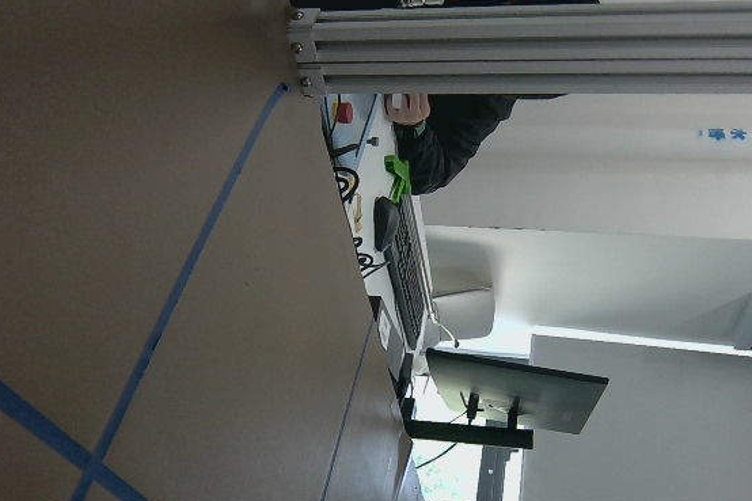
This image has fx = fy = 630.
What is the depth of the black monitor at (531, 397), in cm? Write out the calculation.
True span ≈ 30.8 cm
Endpoints: (435, 381), (592, 408)
Apparent span = √((592 − 435)² + (408 − 381)²) = 159 px
Distance from the camera = focal length × true span / apparent span = 630 × 30.8 / 159 = 122.0 cm
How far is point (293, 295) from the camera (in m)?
0.595
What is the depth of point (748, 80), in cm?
48.5
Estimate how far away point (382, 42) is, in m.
0.514
